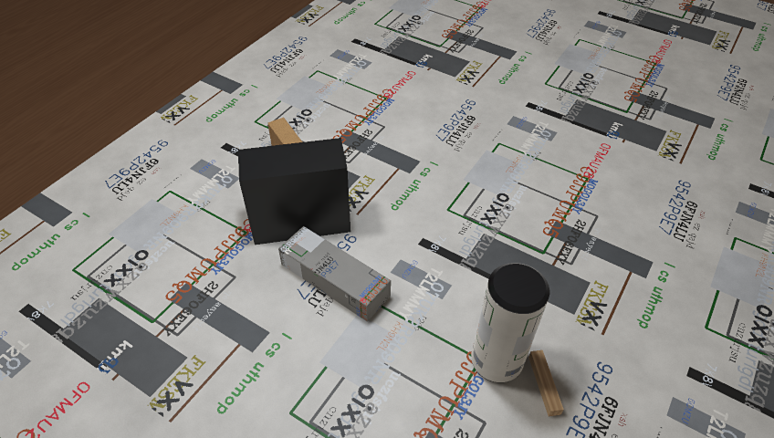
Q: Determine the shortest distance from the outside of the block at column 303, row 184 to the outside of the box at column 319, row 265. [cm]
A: Approx. 0.7 cm.
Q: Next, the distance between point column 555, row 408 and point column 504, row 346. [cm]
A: Approx. 8.8 cm.
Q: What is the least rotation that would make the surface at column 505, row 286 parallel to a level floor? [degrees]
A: Approx. 0 deg.
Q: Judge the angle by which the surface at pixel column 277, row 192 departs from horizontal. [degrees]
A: Approx. 90 deg.
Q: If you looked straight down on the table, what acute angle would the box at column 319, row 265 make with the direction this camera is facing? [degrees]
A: Approx. 54 deg.
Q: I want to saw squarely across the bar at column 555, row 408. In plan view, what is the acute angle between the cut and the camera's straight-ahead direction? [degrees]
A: Approx. 82 deg.
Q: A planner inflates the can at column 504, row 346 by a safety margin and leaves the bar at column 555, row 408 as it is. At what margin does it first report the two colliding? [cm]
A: Approx. 0.7 cm.
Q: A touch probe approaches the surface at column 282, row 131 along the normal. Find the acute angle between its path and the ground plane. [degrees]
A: Approx. 89 deg.
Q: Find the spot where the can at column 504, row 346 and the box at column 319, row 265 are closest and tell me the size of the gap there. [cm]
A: Approx. 10.7 cm.
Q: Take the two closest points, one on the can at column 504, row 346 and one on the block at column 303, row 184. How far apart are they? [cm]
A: Approx. 20.5 cm.
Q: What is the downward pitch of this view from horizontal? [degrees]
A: Approx. 48 deg.
